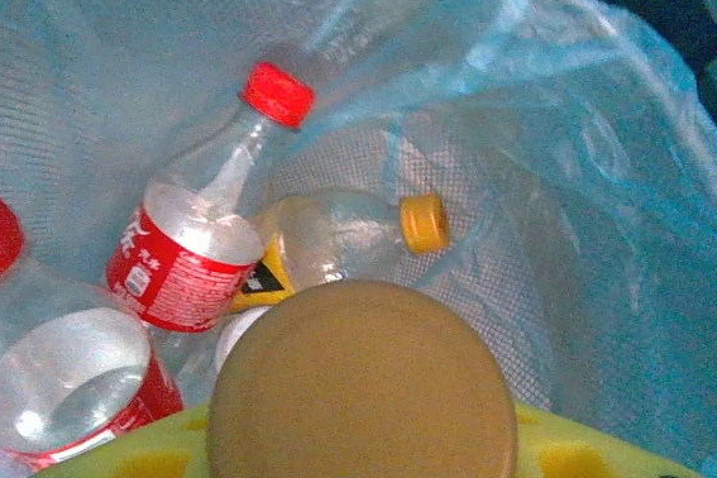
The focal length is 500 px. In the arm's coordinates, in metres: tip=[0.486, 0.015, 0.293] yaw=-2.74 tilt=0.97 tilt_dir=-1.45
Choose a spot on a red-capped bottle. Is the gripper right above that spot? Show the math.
Red-capped bottle: pixel (57, 388)
Where the gripper would land: (357, 425)
Gap right in the image ≈ -0.066 m
Gap up in the image ≈ 0.018 m
Image right, in the arm's axes = (cos(yaw), sin(yaw)) = (cos(-2.74), sin(-2.74)) = (-0.920, -0.391)
Image up, in the arm's axes = (-sin(yaw), cos(yaw)) = (0.391, -0.920)
Move = gap right * image right + gap up * image up = -0.066 * (-0.920, -0.391) + 0.018 * (0.391, -0.920) = (0.068, 0.009) m
New position = tip + move = (0.486, 0.015) + (0.068, 0.009) = (0.554, 0.024) m
Length of the move = sqrt(0.068^2 + 0.009^2) = 0.069 m
Lined up (within 0.02 m)? 0.069 >= 0.02, so no
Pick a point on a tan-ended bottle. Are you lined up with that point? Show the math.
Tan-ended bottle: pixel (361, 376)
Where the gripper would land: (357, 425)
Gap right in the image ≈ -0.013 m
Gap up in the image ≈ 0.002 m
Image right, in the arm's axes = (cos(yaw), sin(yaw)) = (cos(-2.74), sin(-2.74)) = (-0.920, -0.391)
Image up, in the arm's axes = (-sin(yaw), cos(yaw)) = (0.391, -0.920)
Move = gap right * image right + gap up * image up = -0.013 * (-0.920, -0.391) + 0.002 * (0.391, -0.920) = (0.013, 0.003) m
New position = tip + move = (0.486, 0.015) + (0.013, 0.003) = (0.499, 0.018) m
Length of the move = sqrt(0.013^2 + 0.003^2) = 0.013 m
Lined up (within 0.02 m)? 0.013 < 0.02, so yes
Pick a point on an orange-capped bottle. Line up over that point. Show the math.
Orange-capped bottle: pixel (348, 237)
Where the gripper would land: (357, 425)
Gap right in the image ≈ 0.050 m
Gap up in the image ≈ 0.112 m
Image right, in the arm's axes = (cos(yaw), sin(yaw)) = (cos(-2.74), sin(-2.74)) = (-0.920, -0.391)
Image up, in the arm's axes = (-sin(yaw), cos(yaw)) = (0.391, -0.920)
Move = gap right * image right + gap up * image up = 0.050 * (-0.920, -0.391) + 0.112 * (0.391, -0.920) = (-0.002, -0.123) m
New position = tip + move = (0.486, 0.015) + (-0.002, -0.123) = (0.484, -0.108) m
Length of the move = sqrt((-0.002)^2 + (-0.123)^2) = 0.123 m
Lined up to begin with (within 0.02 m)? 0.123 >= 0.02, so no
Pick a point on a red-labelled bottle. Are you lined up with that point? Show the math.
Red-labelled bottle: pixel (190, 249)
Where the gripper would land: (357, 425)
Gap right in the image ≈ -0.031 m
Gap up in the image ≈ 0.085 m
Image right, in the arm's axes = (cos(yaw), sin(yaw)) = (cos(-2.74), sin(-2.74)) = (-0.920, -0.391)
Image up, in the arm's axes = (-sin(yaw), cos(yaw)) = (0.391, -0.920)
Move = gap right * image right + gap up * image up = -0.031 * (-0.920, -0.391) + 0.085 * (0.391, -0.920) = (0.062, -0.066) m
New position = tip + move = (0.486, 0.015) + (0.062, -0.066) = (0.548, -0.051) m
Length of the move = sqrt(0.062^2 + (-0.066)^2) = 0.091 m
Lined up (within 0.02 m)? 0.091 >= 0.02, so no
